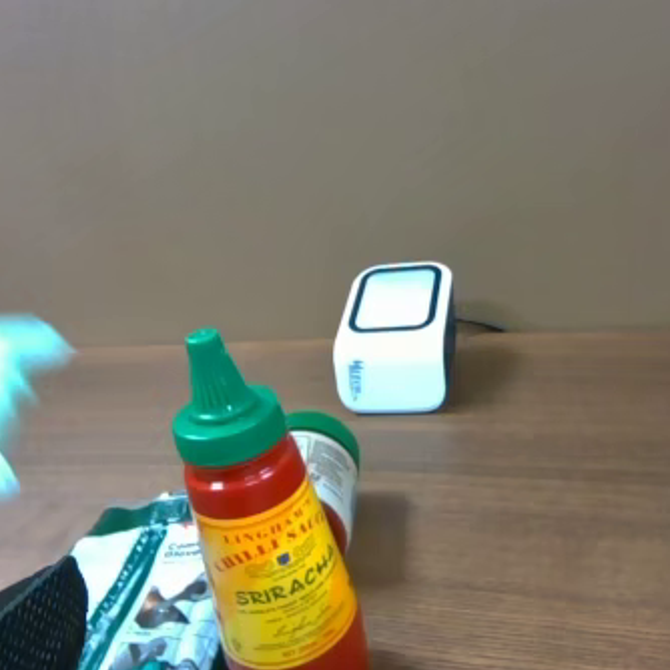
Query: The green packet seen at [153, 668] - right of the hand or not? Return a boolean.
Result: False
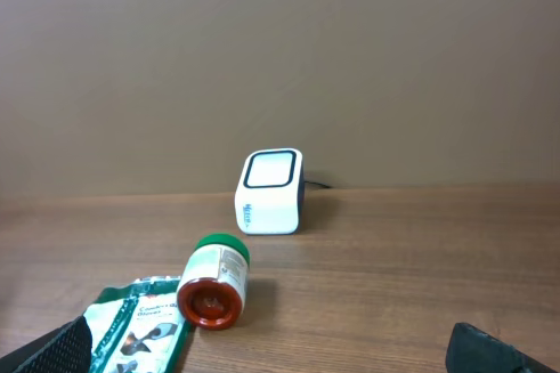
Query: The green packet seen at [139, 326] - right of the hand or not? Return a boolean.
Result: False
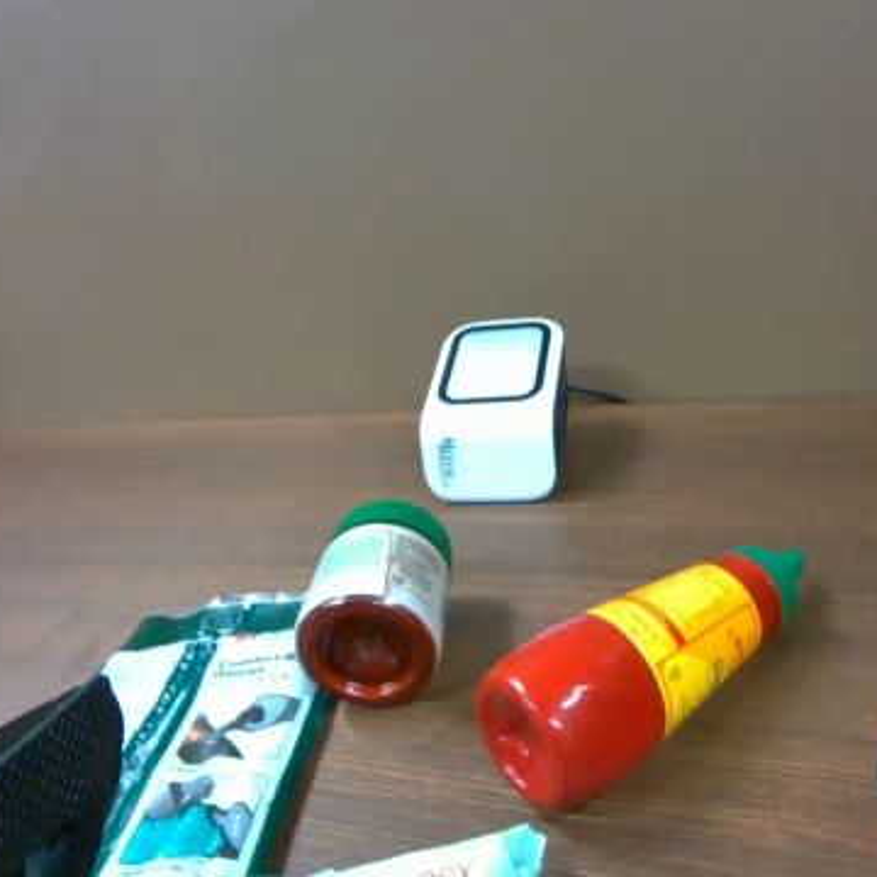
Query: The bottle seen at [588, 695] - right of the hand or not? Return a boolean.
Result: True
